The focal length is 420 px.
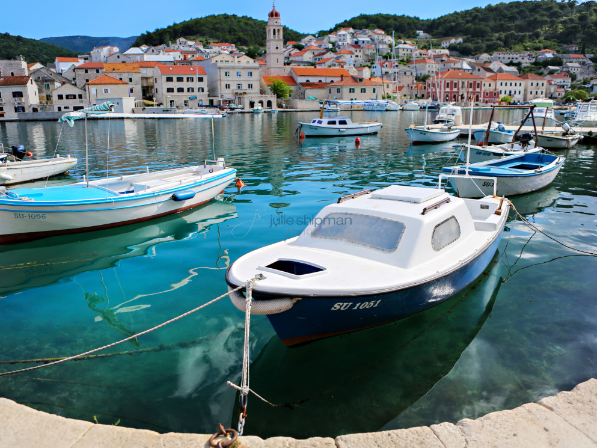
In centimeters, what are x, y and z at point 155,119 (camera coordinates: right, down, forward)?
(-2474, -1798, 7266)

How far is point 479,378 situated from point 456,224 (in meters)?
3.26

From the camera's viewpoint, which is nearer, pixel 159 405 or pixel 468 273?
pixel 159 405

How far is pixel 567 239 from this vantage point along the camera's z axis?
42.0ft

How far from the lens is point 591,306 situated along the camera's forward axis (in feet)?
28.4

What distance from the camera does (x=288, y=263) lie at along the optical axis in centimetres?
724

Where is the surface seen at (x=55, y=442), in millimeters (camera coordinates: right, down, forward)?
(-2351, 2117, 4052)

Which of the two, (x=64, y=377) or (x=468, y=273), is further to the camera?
(x=468, y=273)

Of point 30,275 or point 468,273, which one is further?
point 30,275

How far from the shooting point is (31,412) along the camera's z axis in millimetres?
4504

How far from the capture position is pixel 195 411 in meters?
5.63

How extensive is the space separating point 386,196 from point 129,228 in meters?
8.93

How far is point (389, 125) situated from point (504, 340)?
178ft

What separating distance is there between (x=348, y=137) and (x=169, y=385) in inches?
1539

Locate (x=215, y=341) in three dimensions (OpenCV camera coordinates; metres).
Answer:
(-1.43, 2.02, 7.26)

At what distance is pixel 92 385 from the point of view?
6127mm

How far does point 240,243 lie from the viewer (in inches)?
482

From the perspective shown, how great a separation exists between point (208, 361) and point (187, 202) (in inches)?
378

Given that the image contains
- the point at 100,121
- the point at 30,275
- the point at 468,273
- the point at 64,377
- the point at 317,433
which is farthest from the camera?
the point at 100,121

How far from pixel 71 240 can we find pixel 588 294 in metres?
13.6

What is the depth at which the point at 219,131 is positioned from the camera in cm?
4945

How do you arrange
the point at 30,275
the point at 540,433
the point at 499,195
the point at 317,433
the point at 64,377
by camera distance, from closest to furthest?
the point at 540,433
the point at 317,433
the point at 64,377
the point at 30,275
the point at 499,195

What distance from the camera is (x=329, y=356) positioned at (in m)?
6.82
